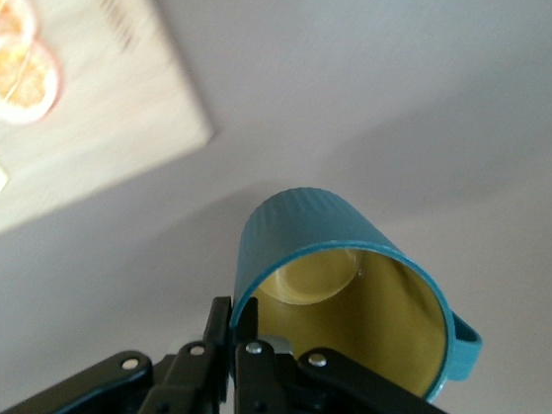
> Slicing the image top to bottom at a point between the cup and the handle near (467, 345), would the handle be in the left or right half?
Right
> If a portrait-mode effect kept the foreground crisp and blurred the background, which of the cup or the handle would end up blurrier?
The cup
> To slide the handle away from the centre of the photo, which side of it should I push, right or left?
Left
